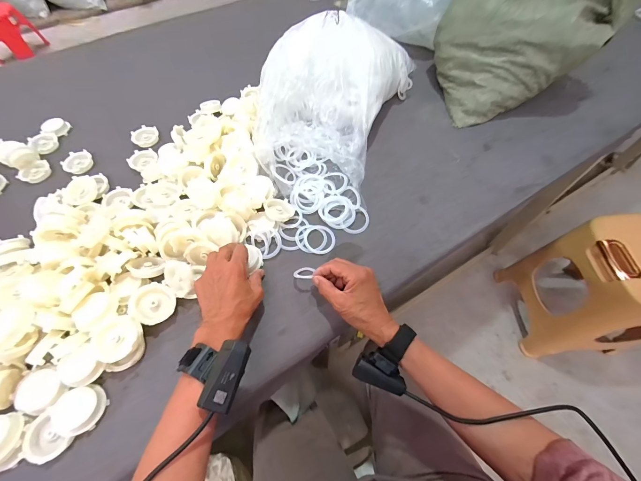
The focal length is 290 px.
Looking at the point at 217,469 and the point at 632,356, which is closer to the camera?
the point at 217,469

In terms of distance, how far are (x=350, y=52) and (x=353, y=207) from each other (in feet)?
1.001

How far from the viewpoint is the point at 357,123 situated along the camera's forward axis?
57.6cm

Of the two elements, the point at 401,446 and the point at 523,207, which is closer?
the point at 401,446

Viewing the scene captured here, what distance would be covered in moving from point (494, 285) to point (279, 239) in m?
1.110

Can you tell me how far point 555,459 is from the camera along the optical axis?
28.7 centimetres

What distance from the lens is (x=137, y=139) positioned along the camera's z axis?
66.5 cm

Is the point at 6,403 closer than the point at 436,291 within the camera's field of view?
Yes

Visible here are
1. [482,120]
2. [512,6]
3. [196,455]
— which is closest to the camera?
[196,455]

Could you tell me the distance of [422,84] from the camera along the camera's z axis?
770mm

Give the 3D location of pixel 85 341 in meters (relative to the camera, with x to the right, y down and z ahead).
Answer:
(-0.321, 0.138, 0.392)

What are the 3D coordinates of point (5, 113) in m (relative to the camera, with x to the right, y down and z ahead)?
(-0.977, -0.394, 0.889)

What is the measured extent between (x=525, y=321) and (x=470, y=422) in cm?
102.0

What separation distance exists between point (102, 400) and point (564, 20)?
101.9cm

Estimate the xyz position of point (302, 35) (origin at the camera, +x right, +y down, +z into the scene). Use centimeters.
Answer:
(-3.7, -42.0, 58.9)

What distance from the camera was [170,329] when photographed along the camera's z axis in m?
0.438

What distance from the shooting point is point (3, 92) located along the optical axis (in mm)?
886

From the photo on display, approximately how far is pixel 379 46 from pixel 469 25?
206 mm

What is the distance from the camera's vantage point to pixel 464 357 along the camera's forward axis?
111.5 cm

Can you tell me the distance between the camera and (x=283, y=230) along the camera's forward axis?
533 millimetres

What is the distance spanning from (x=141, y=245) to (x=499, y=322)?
1.262 m

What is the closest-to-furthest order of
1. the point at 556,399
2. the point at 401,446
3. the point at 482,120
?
the point at 401,446 → the point at 482,120 → the point at 556,399

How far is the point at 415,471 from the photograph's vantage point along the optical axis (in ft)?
1.475
